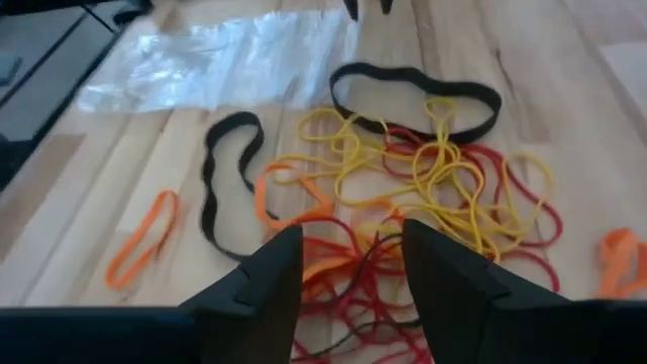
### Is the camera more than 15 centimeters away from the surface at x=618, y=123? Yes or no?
yes

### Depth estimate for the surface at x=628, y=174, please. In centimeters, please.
21.3 centimeters

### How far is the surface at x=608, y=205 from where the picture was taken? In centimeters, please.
20.4 centimeters

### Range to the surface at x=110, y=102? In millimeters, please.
359 millimeters

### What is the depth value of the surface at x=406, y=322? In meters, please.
0.182 meters

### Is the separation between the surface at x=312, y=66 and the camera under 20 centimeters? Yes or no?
no

